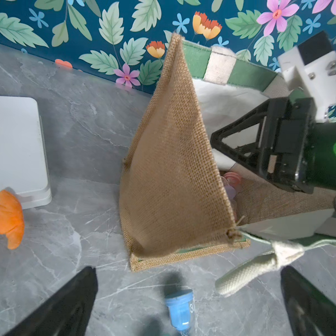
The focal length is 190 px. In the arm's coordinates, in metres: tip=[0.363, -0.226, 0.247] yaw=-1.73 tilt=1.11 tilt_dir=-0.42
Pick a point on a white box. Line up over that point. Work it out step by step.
White box: at (8, 148)
Going straight down, the gripper lands at: (116, 291)
Error right in the picture ≈ -0.168 m
Error up in the picture ≈ 0.141 m
Picture right, in the arm's axes = (cos(yaw), sin(yaw)) = (cos(-1.73), sin(-1.73)) = (-0.159, -0.987)
Picture up, in the arm's axes = (-sin(yaw), cos(yaw)) = (0.987, -0.159)
Move = error right × picture right + error up × picture up = -0.168 × (-0.159, -0.987) + 0.141 × (0.987, -0.159) = (0.166, 0.143) m
Goal = tip + move = (0.363, -0.226) + (0.166, 0.143) = (0.529, -0.083) m
Length of the move = √(0.166² + 0.143²) = 0.219 m
Already lined up (within 0.02 m)? 0.219 ≥ 0.02, so no
